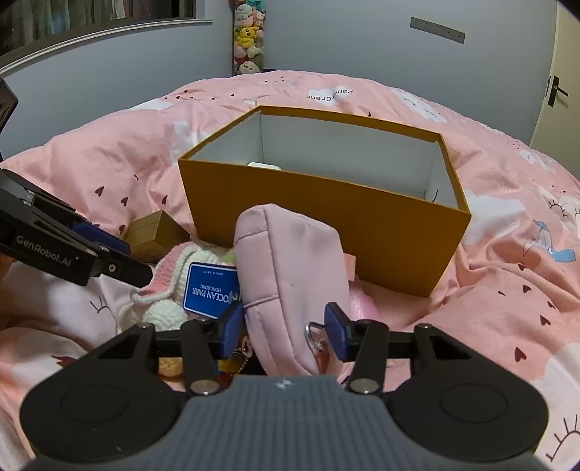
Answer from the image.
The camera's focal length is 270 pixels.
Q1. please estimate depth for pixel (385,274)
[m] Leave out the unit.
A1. 0.27

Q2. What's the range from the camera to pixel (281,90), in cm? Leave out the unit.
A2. 85

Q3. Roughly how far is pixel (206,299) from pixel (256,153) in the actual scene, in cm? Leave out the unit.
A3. 33

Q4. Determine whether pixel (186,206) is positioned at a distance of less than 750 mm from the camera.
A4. yes

